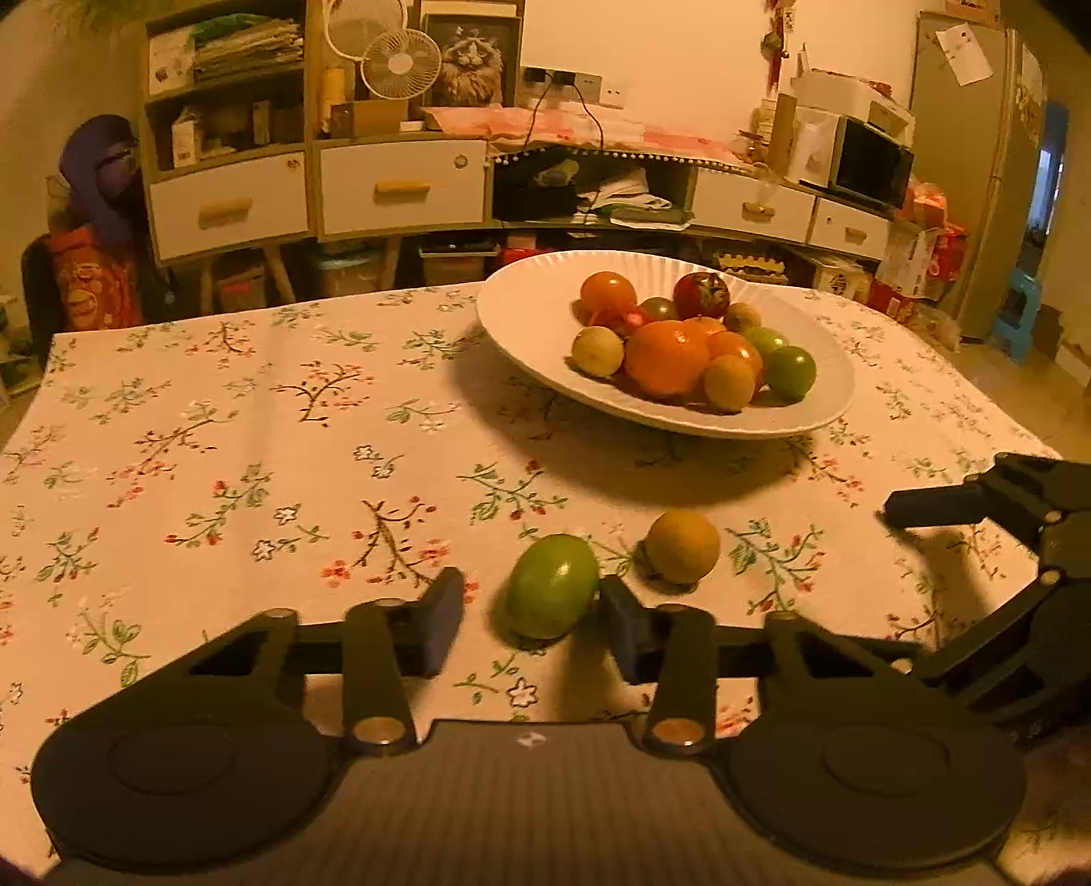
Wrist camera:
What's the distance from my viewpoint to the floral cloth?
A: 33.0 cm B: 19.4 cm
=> B
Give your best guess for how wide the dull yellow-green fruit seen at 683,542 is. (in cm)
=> 2.6 cm.
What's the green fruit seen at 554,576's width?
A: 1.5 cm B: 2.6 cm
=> B
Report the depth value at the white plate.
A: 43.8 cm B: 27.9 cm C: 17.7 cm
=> B
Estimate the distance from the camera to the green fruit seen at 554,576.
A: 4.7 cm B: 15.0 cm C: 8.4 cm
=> B
